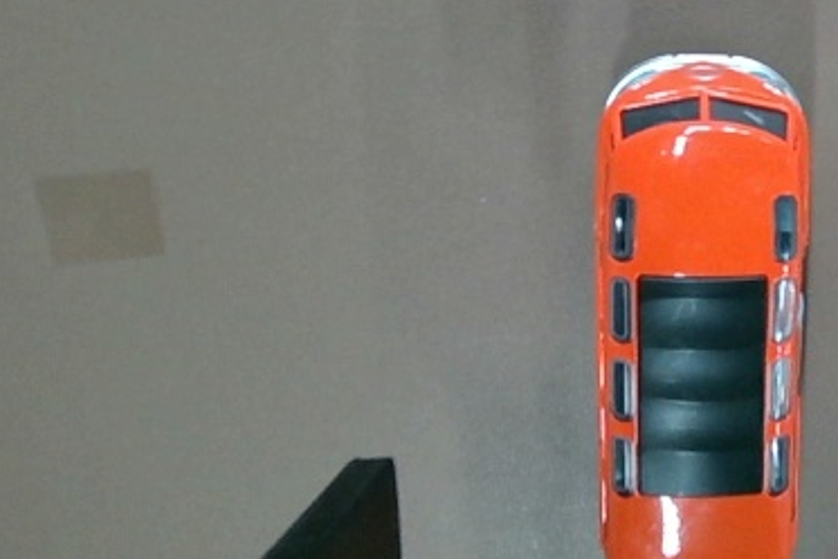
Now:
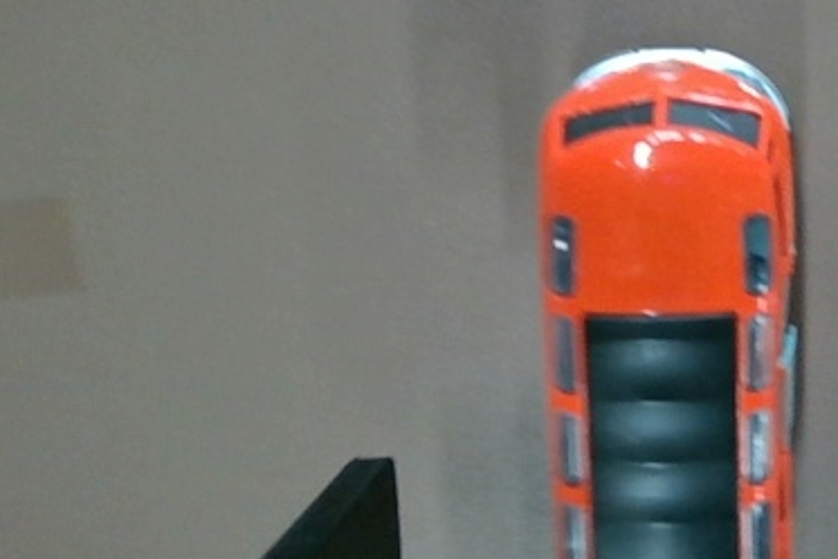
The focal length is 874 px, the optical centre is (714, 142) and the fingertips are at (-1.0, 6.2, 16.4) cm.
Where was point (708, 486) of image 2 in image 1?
[738, 420]
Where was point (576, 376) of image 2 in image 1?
[630, 327]
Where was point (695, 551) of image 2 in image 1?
[725, 475]
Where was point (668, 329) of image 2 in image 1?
[709, 289]
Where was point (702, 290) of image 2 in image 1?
[738, 257]
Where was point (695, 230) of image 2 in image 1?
[734, 207]
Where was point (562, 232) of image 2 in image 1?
[620, 207]
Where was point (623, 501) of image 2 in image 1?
[665, 433]
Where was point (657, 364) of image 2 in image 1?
[698, 318]
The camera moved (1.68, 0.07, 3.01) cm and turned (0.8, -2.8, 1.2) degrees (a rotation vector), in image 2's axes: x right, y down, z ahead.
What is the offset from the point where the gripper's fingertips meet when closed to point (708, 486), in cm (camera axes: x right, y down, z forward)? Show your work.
In image 1: (738, 420)
Lens distortion: small
Corrected for the turn = (738, 420) rotated by (-0.8, 2.8, -1.2) degrees = (787, 433)
Parallax in x = 787 - 708 = 79 px
Pixels from centre = 787 - 714 = 73 px
Depth = (focal length * move right - pixels from centre * move ahead) / parallax = (874 * 1.68 - 73 * 3.01) / 79 = (1468.32 - 219.73) / 79 = 1248.59 / 79 = 15.8 cm
Right of the camera = (x - centre x) * depth / focal length = (708 - 714) * 15.8 / 874 = -0.1 cm
Down from the camera = (y - centre y) * depth / focal length = (486 - 142) * 15.8 / 874 = 6.2 cm
Offset = (right, down, depth) - fingertips = (-0.1, 6.2, 15.8) - (-1.0, 6.2, 16.4) = (0.9, 0.0, -0.6) cm
Would the fingertips close on that exact spot? yes
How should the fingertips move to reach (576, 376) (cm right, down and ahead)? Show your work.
In image 1: (630, 327)
Lens distortion: small
Corrected for the turn = (630, 327) rotated by (-0.8, 2.8, -1.2) degrees = (677, 340)
Parallax in x = 677 - 576 = 101 px
Pixels from centre = 677 - 714 = -37 px
Depth = (focal length * move right - pixels from centre * move ahead) / parallax = (874 * 1.68 - (-37) * 3.01) / 101 = (1468.32 - (-111.37)) / 101 = 1579.69 / 101 = 15.6 cm
Right of the camera = (x - centre x) * depth / focal length = (576 - 714) * 15.6 / 874 = -2.5 cm
Down from the camera = (y - centre y) * depth / focal length = (376 - 142) * 15.6 / 874 = 4.2 cm
Offset = (right, down, depth) - fingertips = (-2.5, 4.2, 15.6) - (-1.0, 6.2, 16.4) = (-1.5, -2.0, -0.8) cm
Would the fingertips close on that exact spot? no
